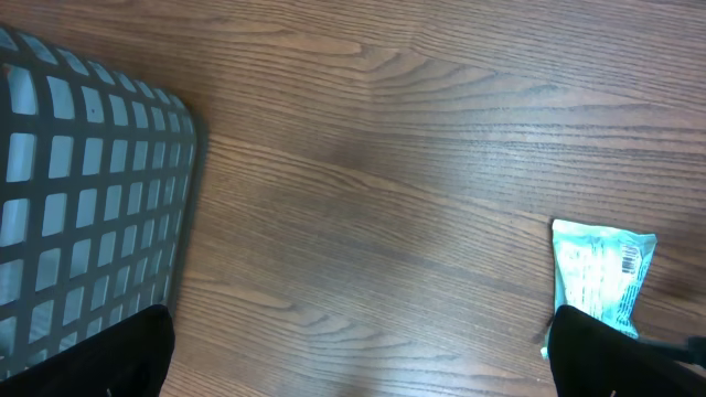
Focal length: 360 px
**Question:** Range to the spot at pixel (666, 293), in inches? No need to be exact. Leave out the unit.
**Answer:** 13

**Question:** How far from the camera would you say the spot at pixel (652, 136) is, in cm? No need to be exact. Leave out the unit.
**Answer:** 32

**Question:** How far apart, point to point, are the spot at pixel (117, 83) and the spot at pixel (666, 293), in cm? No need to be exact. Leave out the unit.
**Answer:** 50

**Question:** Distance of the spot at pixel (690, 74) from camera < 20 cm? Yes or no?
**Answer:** No

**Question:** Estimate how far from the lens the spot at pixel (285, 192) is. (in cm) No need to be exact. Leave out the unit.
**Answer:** 39

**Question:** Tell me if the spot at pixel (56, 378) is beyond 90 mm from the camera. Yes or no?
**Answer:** No

